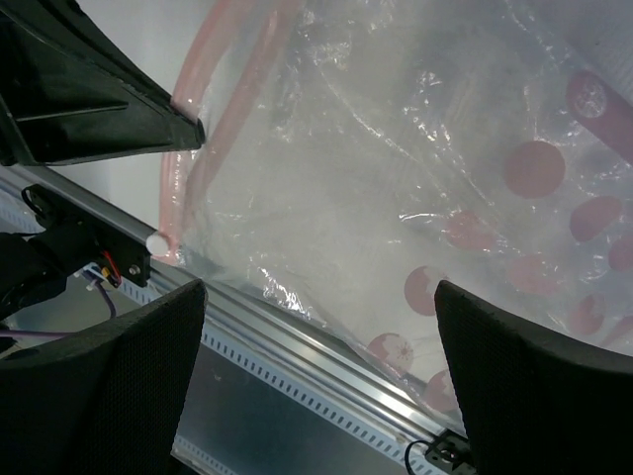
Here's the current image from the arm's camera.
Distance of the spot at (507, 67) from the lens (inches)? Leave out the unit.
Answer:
9.5
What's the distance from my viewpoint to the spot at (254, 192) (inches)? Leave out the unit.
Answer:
14.9
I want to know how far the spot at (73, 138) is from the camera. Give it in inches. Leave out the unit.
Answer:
7.8
